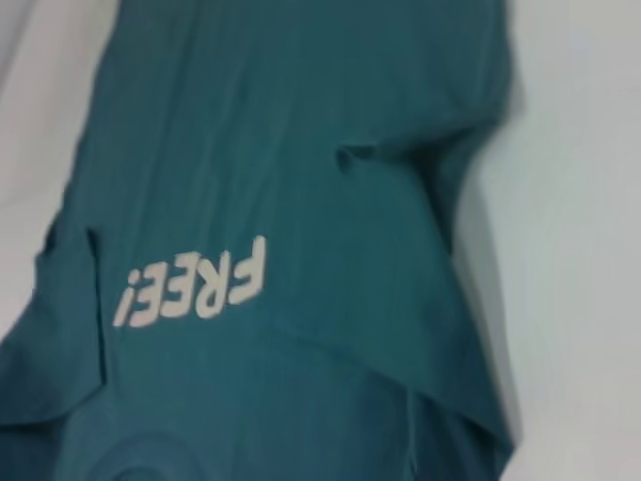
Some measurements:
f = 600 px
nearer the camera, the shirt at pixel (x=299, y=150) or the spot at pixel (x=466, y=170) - the spot at pixel (x=466, y=170)
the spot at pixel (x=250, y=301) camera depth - 0.42 m
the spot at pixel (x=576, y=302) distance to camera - 0.28 m
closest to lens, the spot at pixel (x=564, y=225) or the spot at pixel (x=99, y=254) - the spot at pixel (x=564, y=225)
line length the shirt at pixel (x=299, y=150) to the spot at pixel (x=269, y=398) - 0.18 m
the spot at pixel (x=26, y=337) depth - 0.61 m
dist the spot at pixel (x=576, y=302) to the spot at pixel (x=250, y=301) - 0.22 m
